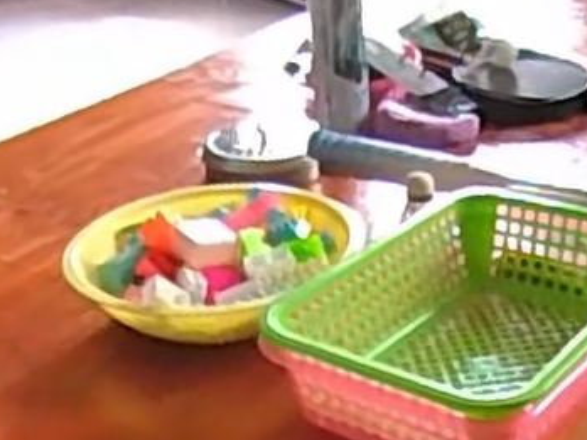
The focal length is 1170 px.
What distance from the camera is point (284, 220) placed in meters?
1.04

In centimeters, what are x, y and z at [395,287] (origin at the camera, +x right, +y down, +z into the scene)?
(8.2, 5.4, 92.9)

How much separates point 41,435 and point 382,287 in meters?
0.28

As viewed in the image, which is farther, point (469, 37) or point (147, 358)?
point (469, 37)

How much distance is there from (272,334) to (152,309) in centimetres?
14.8

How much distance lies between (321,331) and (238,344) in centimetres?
9.4

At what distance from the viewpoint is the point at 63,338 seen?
1020mm

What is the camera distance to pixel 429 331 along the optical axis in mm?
928

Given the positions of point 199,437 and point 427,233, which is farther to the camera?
point 427,233

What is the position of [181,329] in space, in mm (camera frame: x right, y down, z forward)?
(-88, 86, 910)

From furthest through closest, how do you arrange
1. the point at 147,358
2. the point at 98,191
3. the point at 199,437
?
the point at 98,191
the point at 147,358
the point at 199,437

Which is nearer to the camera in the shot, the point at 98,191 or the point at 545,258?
the point at 545,258

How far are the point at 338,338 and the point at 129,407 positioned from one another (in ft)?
0.56

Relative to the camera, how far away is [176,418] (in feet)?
2.87

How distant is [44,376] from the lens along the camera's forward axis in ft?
3.13

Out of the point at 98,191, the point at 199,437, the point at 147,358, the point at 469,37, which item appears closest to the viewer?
the point at 199,437

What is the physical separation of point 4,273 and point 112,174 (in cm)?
24.0

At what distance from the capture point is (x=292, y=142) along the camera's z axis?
1320 mm

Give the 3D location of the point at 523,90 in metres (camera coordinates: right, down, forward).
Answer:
(0.283, -0.159, 1.434)

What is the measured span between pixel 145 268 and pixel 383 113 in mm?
495

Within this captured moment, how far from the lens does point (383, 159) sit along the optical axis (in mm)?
1145

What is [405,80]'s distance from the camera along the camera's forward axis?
1413 millimetres

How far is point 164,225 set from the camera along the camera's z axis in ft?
3.37
